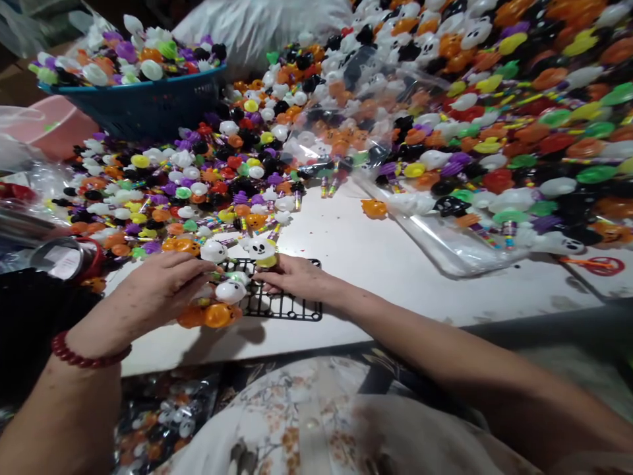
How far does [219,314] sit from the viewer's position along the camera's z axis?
21.5cm

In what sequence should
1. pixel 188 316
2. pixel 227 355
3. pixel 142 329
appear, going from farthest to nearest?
pixel 227 355, pixel 188 316, pixel 142 329

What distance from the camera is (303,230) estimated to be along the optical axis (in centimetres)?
40.8

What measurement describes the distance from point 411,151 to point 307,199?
0.210 meters

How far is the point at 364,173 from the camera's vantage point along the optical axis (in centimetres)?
41.0

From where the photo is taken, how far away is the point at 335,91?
0.519 meters

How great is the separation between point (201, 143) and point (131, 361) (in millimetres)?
522

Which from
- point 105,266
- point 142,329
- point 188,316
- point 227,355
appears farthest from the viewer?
point 105,266

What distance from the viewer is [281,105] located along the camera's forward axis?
0.491m

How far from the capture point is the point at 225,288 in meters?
0.234

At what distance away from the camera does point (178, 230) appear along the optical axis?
361 millimetres

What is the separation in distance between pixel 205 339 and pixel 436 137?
61.2 centimetres

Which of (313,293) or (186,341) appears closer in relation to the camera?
(313,293)

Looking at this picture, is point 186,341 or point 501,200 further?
point 501,200

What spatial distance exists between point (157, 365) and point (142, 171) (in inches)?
18.83

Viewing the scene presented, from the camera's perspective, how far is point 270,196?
0.412 metres

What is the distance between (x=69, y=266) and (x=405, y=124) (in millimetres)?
797

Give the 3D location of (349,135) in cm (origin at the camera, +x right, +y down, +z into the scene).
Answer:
(6.9, -31.0, 50.6)

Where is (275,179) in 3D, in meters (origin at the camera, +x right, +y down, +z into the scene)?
(-0.088, -0.163, 0.434)

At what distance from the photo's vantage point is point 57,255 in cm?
34.9

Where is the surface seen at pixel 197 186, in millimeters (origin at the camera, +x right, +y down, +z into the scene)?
(-229, -132, 366)

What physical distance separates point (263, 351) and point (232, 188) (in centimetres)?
39.1

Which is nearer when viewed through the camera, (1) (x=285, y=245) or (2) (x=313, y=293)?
(2) (x=313, y=293)
